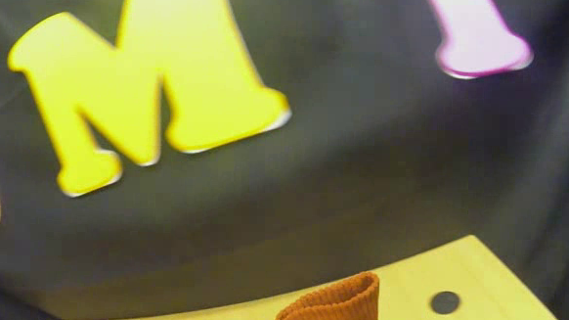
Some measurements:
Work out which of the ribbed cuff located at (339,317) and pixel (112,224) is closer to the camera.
ribbed cuff located at (339,317)
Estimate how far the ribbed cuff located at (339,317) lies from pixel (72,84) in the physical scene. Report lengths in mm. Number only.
449
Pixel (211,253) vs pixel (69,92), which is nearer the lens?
pixel (69,92)
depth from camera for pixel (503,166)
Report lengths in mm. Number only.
460
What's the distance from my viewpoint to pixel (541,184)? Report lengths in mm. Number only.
473
